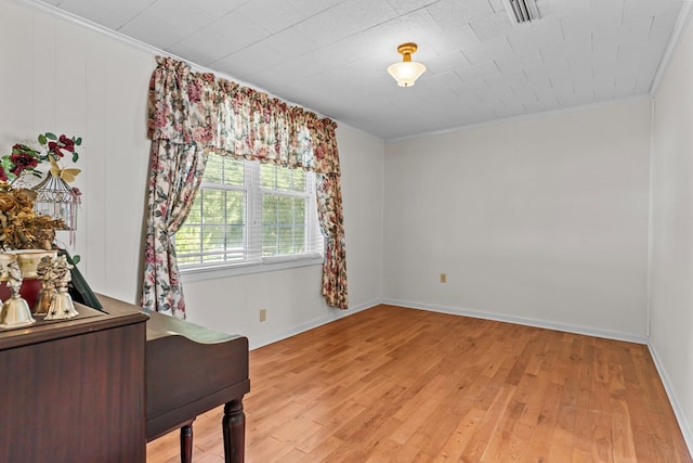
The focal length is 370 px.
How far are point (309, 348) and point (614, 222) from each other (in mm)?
3324

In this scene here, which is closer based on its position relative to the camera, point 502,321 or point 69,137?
point 69,137

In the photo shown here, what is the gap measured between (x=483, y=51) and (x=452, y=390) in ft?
8.07

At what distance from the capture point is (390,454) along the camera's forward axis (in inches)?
75.0

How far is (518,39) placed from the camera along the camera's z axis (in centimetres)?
249

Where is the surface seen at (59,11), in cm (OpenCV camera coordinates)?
(-170, -130, 216)

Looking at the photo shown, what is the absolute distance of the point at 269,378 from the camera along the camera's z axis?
110 inches

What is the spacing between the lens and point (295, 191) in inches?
157

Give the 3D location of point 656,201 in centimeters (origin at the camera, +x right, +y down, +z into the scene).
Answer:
(276, -27, 326)

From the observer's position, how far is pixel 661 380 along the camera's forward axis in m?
2.78

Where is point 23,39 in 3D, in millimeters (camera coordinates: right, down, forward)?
(-1811, -1074, 2049)

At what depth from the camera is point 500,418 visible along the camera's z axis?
2.27 m

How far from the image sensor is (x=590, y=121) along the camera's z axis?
152 inches

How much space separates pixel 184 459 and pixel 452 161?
13.9 ft

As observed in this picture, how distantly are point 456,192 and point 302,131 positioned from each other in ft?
7.07

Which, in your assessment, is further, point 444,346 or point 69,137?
point 444,346

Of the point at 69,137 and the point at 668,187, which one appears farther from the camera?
the point at 668,187

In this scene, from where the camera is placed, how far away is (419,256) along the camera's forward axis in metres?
5.06

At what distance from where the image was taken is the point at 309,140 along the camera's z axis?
392 centimetres

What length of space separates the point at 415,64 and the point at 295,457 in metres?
2.49

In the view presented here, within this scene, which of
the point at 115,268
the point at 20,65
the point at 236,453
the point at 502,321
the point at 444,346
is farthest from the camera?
the point at 502,321

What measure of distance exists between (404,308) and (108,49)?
4224 millimetres

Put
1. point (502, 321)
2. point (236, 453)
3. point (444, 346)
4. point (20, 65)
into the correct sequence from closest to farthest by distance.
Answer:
point (236, 453), point (20, 65), point (444, 346), point (502, 321)
